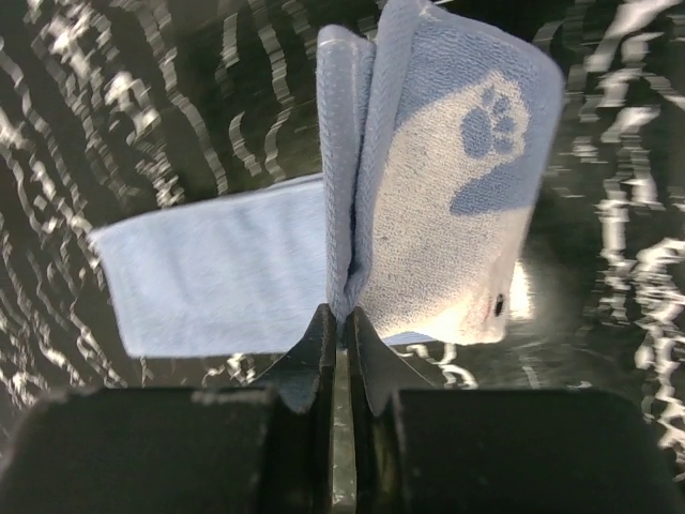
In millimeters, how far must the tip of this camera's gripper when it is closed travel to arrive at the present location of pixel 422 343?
165

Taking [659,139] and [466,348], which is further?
[466,348]

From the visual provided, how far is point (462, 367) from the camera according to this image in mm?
297

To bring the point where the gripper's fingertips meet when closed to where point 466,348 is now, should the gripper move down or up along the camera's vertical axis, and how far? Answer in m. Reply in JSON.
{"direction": "down", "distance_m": 0.041}

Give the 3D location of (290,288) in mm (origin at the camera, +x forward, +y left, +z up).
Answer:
(299, 40, -19)

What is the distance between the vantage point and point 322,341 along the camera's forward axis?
10.8 cm

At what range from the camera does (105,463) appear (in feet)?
0.10

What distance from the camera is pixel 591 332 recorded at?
0.858 feet

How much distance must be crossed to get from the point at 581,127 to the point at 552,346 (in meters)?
0.14

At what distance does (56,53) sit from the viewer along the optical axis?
299mm

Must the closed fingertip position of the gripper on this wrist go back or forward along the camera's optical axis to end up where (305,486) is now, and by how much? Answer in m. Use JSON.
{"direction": "back", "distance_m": 0.091}

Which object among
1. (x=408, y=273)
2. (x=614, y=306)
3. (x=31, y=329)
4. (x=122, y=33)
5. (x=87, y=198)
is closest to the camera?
(x=408, y=273)

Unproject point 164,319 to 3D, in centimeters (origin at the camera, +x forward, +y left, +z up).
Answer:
(33.7, 14.7, -4.7)

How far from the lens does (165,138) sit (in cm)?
29.9

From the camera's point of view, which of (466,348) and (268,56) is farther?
(466,348)

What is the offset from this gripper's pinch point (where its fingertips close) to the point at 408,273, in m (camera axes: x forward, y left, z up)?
(0.016, -0.026, 0.015)

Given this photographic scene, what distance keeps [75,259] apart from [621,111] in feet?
1.38

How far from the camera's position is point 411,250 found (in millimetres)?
164

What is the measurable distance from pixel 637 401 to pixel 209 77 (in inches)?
13.78

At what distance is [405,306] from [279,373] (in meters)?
0.09

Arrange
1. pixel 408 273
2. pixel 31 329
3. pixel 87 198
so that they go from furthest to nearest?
pixel 31 329 → pixel 87 198 → pixel 408 273

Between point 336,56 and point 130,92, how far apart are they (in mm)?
234

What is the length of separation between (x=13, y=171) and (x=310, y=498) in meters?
0.42

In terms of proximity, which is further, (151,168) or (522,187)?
(151,168)

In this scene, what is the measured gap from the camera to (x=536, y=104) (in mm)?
172

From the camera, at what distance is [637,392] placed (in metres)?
0.27

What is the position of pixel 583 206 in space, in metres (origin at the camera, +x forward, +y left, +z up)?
(0.237, -0.135, 0.032)
